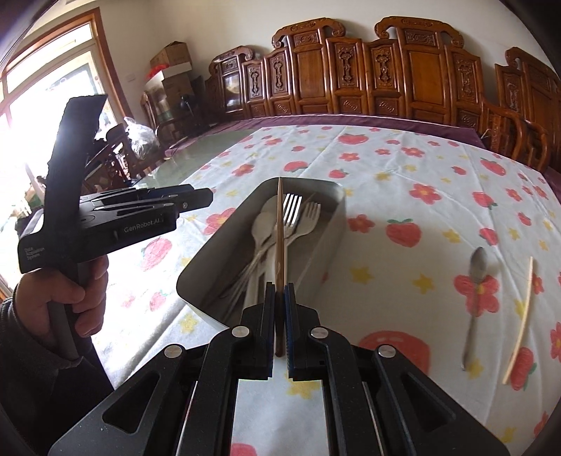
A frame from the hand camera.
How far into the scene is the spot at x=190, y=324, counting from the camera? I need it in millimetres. 221 millimetres.
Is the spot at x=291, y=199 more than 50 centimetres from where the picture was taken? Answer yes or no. No.
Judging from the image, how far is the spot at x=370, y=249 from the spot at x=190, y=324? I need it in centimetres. 22.9 centimetres.
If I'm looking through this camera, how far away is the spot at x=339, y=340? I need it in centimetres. 7.4 centimetres.
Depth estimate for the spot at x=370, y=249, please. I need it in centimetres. 24.1 centimetres.
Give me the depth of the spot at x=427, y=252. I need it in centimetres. 21.3 centimetres.
